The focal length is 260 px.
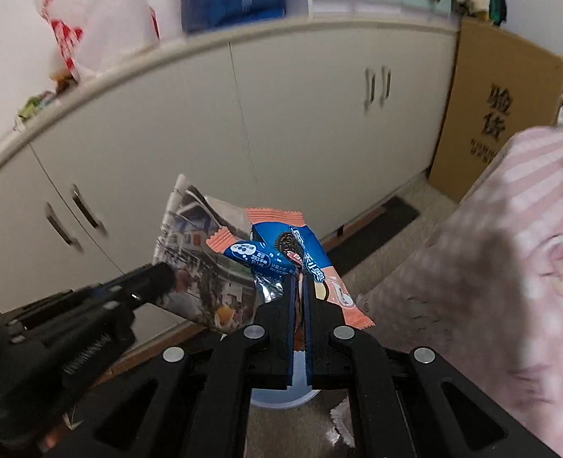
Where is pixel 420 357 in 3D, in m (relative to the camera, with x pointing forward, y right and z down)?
(0.062, 0.041, 0.039)

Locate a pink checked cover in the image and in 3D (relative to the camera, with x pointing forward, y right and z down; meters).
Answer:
[507,285], at (0.103, 0.128, 0.035)

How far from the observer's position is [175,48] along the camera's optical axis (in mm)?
310

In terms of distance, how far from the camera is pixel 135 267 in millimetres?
530

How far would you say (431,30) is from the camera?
54.3cm

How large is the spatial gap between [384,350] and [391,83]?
765 millimetres

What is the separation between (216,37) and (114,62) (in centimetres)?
22.9

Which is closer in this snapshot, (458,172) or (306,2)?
(306,2)

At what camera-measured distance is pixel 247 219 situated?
0.507 feet

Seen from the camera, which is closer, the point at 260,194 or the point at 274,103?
the point at 274,103

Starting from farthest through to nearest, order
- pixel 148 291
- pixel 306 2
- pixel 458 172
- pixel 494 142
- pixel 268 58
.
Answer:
1. pixel 458 172
2. pixel 494 142
3. pixel 306 2
4. pixel 268 58
5. pixel 148 291

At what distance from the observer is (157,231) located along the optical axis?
0.51 metres

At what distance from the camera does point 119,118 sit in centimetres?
32.9

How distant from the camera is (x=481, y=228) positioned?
0.14 metres

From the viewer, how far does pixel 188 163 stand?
0.46 meters

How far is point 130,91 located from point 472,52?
107.2 centimetres

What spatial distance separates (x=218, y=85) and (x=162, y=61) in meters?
0.12

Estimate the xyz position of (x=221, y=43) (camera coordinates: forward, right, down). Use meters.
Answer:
(0.343, -0.107, -0.308)
